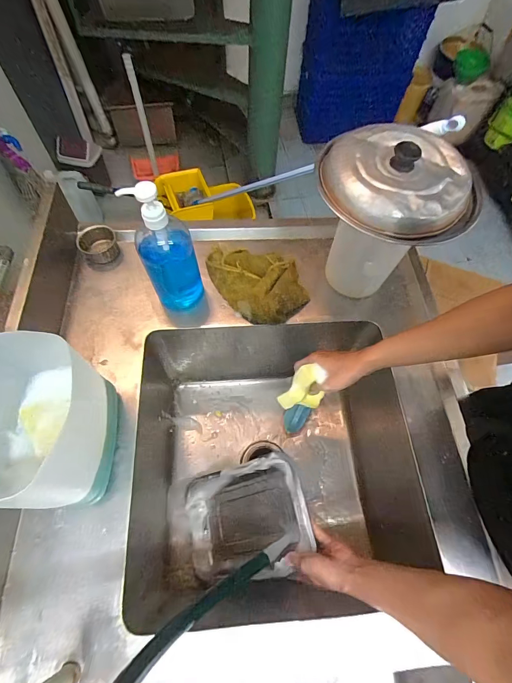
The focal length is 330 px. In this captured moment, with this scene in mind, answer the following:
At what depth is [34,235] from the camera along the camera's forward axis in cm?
129.3

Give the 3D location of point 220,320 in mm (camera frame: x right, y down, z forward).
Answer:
(-70, -42, 657)

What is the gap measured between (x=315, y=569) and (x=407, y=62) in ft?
8.79

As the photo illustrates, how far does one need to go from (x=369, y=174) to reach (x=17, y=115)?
175.0 centimetres

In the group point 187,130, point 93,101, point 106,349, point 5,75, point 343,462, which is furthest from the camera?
point 187,130

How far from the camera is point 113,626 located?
1.459ft

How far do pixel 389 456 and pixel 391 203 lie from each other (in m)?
0.52

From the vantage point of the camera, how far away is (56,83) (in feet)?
5.08

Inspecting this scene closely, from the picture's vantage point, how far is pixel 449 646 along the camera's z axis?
1.069 ft

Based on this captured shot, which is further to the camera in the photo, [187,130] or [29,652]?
[187,130]

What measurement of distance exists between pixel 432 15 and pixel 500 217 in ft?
3.83

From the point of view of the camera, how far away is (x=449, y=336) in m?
0.47

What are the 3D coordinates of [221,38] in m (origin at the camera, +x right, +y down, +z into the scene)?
(-0.127, -1.118, 1.235)

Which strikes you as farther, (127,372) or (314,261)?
(314,261)

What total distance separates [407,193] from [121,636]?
0.70 m

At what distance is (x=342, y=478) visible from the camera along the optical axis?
2.673ft

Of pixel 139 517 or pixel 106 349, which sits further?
pixel 139 517

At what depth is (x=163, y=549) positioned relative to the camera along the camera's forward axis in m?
0.71

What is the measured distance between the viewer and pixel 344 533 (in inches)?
29.91

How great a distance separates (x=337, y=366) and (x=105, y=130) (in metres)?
2.14

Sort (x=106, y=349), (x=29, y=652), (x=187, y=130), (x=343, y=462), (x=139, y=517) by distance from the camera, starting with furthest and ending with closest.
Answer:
1. (x=187, y=130)
2. (x=343, y=462)
3. (x=139, y=517)
4. (x=106, y=349)
5. (x=29, y=652)

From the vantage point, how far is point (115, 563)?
0.47 meters

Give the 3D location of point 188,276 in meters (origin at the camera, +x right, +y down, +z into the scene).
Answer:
(-0.124, -0.119, 0.614)
